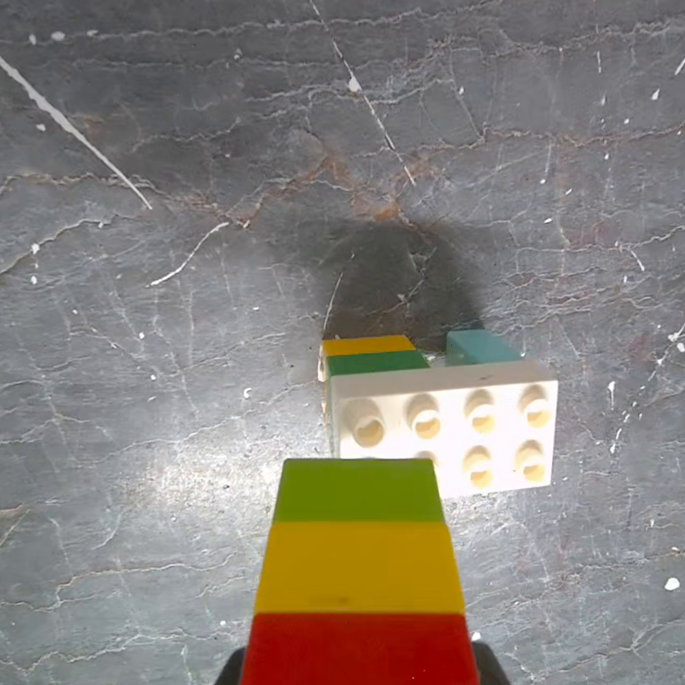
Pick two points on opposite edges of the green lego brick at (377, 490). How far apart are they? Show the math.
Actual size ≈ 2.9 cm
Opposite edges: (278, 491), (438, 490)
Size in pixels = √((438 − 278)² + (491 − 490)²) = 160 px
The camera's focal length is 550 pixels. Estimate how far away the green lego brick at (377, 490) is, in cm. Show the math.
Distance = focal length × actual size ÷ size in pixels = 550 × 2.9 ÷ 160 = 10.0 cm
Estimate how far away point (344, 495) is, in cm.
9.8
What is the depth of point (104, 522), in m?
0.211
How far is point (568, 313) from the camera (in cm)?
21.5
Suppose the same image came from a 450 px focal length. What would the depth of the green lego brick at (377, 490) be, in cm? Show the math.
Distance = focal length × actual size ÷ size in pixels = 450 × 2.9 ÷ 160 = 8.2 cm
